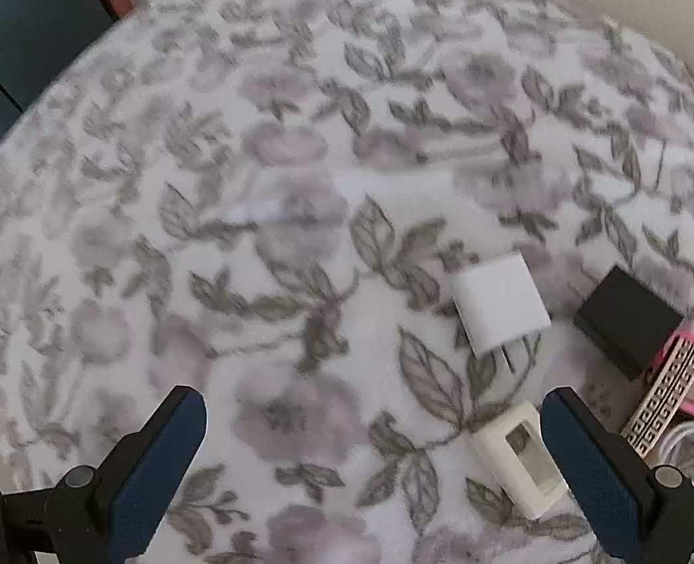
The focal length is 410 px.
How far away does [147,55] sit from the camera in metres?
0.381

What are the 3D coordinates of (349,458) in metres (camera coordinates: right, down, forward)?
(0.000, 0.091, 0.198)

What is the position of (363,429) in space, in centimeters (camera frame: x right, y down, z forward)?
(0.8, 7.6, 20.3)

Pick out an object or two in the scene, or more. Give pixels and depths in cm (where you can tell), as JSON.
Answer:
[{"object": "floral cloth", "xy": [273, 217], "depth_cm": 25.9}, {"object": "patterned bar", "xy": [665, 407], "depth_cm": 15.3}, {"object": "cream clip", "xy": [519, 460]}, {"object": "white charger", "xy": [499, 310], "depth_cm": 19.1}, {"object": "black box", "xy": [629, 320], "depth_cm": 17.1}]

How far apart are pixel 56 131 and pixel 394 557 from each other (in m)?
0.515

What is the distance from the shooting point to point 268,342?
0.752 ft

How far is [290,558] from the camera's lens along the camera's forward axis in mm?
181

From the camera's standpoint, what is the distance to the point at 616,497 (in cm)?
6.2

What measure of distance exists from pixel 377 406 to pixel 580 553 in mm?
143

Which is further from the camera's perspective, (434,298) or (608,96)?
(608,96)

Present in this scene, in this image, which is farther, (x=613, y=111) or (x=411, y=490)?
(x=613, y=111)

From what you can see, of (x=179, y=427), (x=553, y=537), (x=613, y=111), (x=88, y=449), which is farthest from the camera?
(x=613, y=111)

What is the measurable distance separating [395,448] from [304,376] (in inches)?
2.44

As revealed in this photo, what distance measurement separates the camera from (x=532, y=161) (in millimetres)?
246

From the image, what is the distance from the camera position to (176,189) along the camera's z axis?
0.936ft

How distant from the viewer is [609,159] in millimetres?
236

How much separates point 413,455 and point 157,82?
15.84 inches

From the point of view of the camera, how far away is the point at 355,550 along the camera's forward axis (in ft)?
0.587
